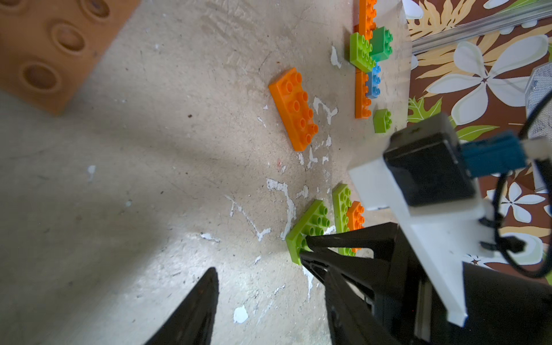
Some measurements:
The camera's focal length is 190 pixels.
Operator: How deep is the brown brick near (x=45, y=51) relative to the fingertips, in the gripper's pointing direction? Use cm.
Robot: I'd say 1.3 centimetres.
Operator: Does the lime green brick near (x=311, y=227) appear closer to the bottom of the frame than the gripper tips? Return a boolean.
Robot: False.
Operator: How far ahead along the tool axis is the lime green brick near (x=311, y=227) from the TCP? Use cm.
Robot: 8.8 centimetres more.
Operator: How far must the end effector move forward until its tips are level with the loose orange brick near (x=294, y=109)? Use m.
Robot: 0.105 metres forward.
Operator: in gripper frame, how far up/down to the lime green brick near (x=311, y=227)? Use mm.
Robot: The gripper's vertical error to the lime green brick near (x=311, y=227), expressed in its own frame, is 50 millimetres down.
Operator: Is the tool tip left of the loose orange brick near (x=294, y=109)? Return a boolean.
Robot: true
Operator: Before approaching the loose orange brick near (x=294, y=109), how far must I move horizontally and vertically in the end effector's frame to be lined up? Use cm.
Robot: It's 1.8 centimetres right and 5.7 centimetres up in the gripper's frame.
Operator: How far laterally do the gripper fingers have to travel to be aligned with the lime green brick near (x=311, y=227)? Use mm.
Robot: It's 38 millimetres right.
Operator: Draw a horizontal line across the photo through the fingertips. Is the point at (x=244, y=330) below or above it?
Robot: The point at (x=244, y=330) appears below the fingertips in the photo.
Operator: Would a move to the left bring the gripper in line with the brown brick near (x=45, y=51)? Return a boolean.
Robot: true
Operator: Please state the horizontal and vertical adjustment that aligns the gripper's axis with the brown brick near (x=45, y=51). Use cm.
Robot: To line the gripper up with the brown brick near (x=45, y=51) in its own frame, it should move 7.8 centimetres left and 9.2 centimetres up.
